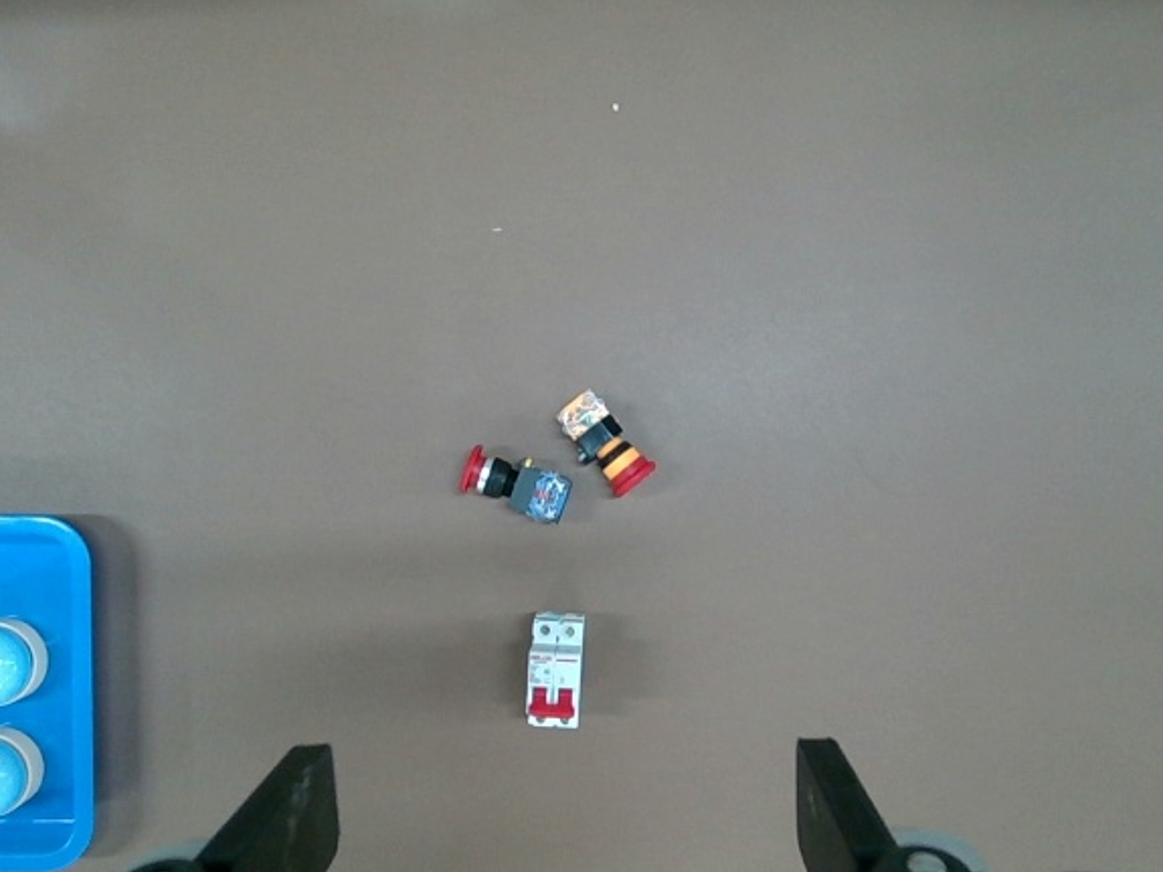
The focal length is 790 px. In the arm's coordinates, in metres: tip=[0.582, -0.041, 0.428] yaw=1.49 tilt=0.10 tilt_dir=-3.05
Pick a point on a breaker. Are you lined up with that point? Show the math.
Breaker: pixel (557, 670)
Spot straight below the gripper: (608, 539)
Error right in the picture ~ -0.034 m
Error up in the picture ~ -0.082 m
Picture right, in the arm's axes = (cos(yaw), sin(yaw)) = (cos(1.49), sin(1.49)) = (0.081, 0.997)
Picture up, in the arm's axes = (-sin(yaw), cos(yaw)) = (-0.997, 0.081)
Move = error right * picture right + error up * picture up = -0.034 * (0.081, 0.997) + (-0.082) * (-0.997, 0.081) = (0.079, -0.041) m
Goal = tip + move = (0.582, -0.041) + (0.079, -0.041) = (0.661, -0.082) m
Length of the move = sqrt(0.079**2 + (-0.041)**2) = 0.089 m
Lined up (within 0.02 m)? 0.089 >= 0.02, so no
